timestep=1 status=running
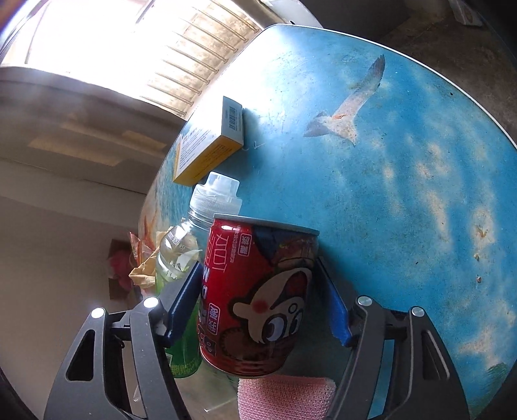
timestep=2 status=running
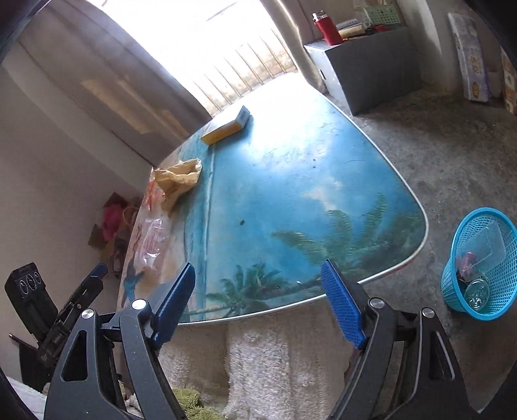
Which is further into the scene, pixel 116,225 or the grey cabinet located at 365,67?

pixel 116,225

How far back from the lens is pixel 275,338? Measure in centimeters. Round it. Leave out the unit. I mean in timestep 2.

17

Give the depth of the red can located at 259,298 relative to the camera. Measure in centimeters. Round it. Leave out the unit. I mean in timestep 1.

8

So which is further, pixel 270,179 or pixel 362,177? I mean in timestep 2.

pixel 270,179

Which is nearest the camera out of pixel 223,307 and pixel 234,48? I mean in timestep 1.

pixel 223,307

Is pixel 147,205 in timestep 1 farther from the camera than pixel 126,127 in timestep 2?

no

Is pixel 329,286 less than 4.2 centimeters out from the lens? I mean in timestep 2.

no

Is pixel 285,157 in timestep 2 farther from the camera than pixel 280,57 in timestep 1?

yes

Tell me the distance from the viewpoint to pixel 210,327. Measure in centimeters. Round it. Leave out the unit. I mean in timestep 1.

9

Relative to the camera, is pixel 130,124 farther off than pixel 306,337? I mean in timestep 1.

yes

